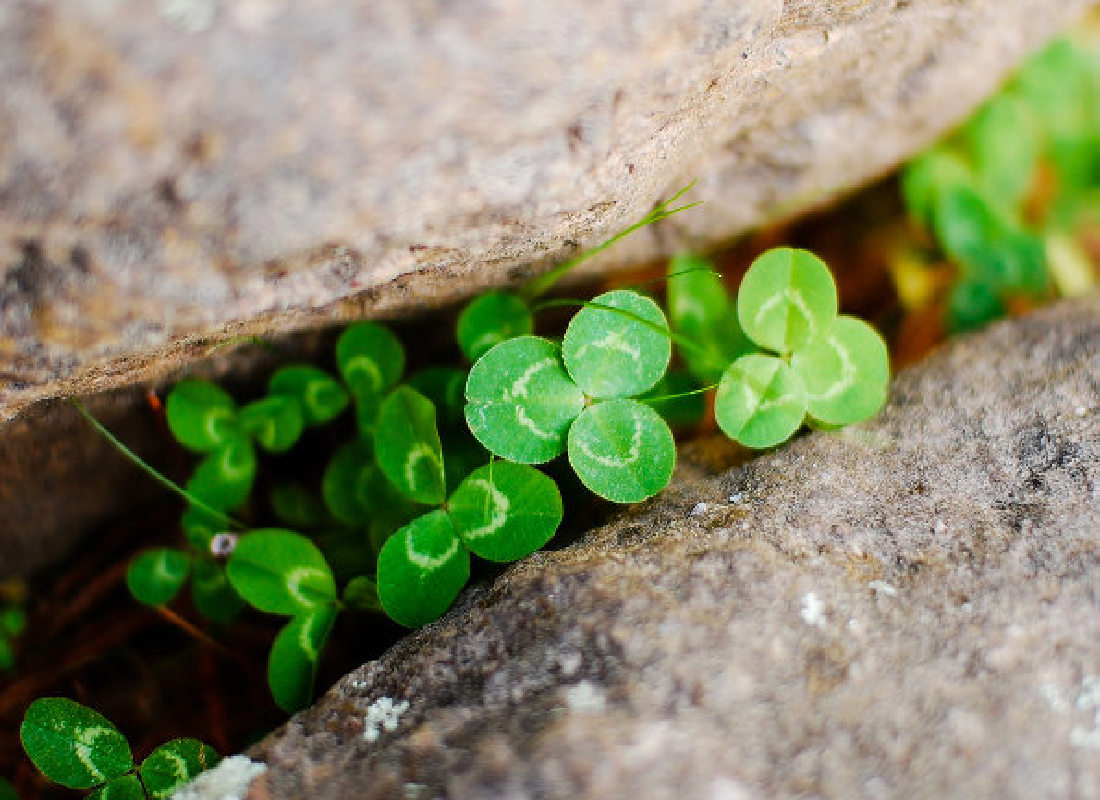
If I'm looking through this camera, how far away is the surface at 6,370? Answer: 16.9 cm
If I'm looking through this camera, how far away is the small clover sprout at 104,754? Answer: 19.3 cm
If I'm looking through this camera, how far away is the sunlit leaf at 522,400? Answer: 19.7 cm
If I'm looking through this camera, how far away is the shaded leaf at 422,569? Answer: 19.4 cm
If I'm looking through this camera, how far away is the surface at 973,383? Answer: 20.6 cm
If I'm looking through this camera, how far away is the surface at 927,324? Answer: 25.8 cm
